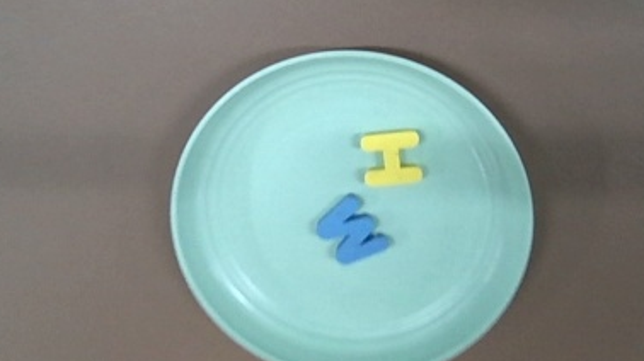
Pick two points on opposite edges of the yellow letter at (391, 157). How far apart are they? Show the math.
True span ≈ 3.1 cm
Opposite edges: (389, 131), (394, 185)
Span in the image = √((394 − 389)² + (185 − 131)²) = 54 px
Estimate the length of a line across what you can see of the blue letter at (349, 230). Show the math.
True span ≈ 3.6 cm
Opposite edges: (333, 208), (368, 256)
Span in the image = √((368 − 333)² + (256 − 208)²) = 59 px
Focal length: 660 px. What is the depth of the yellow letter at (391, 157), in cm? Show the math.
Distance = focal length × true span ÷ span in the image = 660 × 3.1 ÷ 54 = 37.9 cm
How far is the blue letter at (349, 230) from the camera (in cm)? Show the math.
Distance = focal length × true span ÷ span in the image = 660 × 3.6 ÷ 59 = 40.3 cm
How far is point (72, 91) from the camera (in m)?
0.38
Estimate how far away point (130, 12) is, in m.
0.36
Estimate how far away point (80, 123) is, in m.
0.38
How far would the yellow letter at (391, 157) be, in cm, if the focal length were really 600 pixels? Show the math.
Distance = focal length × true span ÷ span in the image = 600 × 3.1 ÷ 54 = 34.4 cm
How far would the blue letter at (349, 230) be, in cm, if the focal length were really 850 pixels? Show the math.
Distance = focal length × true span ÷ span in the image = 850 × 3.6 ÷ 59 = 51.9 cm
